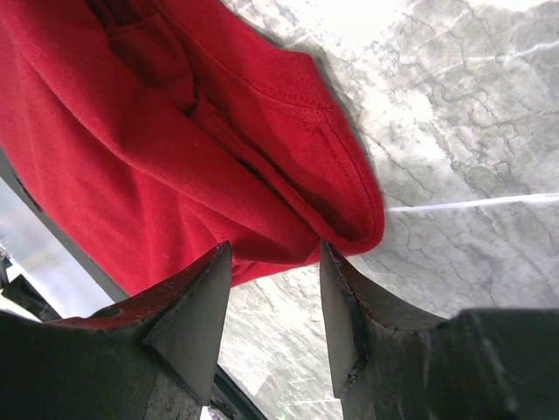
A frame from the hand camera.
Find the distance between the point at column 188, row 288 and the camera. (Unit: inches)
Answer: 3.7
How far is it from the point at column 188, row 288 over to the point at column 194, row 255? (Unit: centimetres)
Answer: 9.7
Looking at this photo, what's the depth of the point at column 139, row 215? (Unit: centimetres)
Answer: 19.3
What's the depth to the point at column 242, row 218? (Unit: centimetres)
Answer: 14.1
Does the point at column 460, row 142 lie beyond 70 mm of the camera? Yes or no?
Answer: Yes.
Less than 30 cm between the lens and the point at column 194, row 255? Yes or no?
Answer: Yes.
